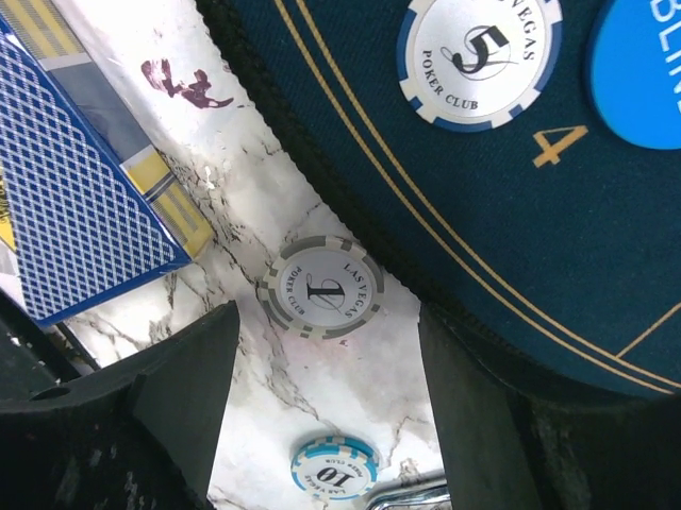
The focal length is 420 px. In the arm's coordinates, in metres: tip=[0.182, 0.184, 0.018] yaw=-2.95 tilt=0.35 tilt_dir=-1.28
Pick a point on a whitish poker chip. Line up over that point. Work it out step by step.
Whitish poker chip: pixel (476, 58)
Where the gripper would land: (327, 309)
Error right in the picture ≈ 0.040 m
Error up in the picture ≈ 0.082 m
Picture right, in the arm's axes = (cos(yaw), sin(yaw)) = (cos(-2.95), sin(-2.95)) = (-0.982, -0.190)
Picture up, in the arm's axes = (-sin(yaw), cos(yaw)) = (0.190, -0.982)
Move = error right * picture right + error up * picture up = 0.040 * (-0.982, -0.190) + 0.082 * (0.190, -0.982) = (-0.024, -0.088) m
Target = tip + move = (0.182, 0.184) + (-0.024, -0.088) = (0.158, 0.096) m
Distance to move = sqrt((-0.024)^2 + (-0.088)^2) = 0.091 m
Already lined up (within 0.02 m)? 0.091 >= 0.02, so no
